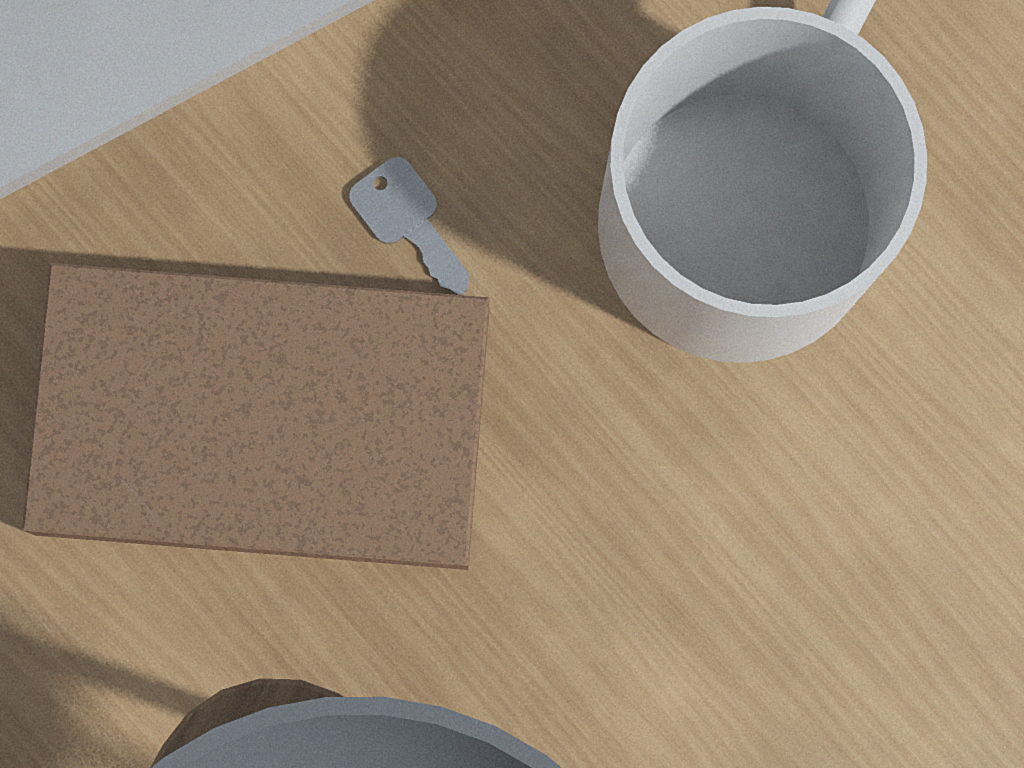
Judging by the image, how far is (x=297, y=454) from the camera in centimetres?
65.3

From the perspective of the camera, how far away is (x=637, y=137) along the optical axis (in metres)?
0.674

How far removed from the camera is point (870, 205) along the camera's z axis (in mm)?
674

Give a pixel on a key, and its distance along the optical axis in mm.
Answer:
[408,219], 679 mm

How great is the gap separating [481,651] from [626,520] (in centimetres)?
5.3

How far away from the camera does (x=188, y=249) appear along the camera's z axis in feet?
2.233

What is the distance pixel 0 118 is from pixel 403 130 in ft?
0.359

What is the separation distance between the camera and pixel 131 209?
68.2cm

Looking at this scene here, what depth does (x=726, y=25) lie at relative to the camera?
60.8 cm

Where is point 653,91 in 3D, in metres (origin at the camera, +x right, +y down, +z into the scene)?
(0.036, -0.074, 0.632)

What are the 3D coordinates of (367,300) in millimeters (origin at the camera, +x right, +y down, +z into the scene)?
(-38, -22, 658)

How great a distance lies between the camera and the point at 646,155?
68.1cm

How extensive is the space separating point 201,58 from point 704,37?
0.482 feet

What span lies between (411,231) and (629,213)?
9.6 centimetres

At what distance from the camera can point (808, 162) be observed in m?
0.680
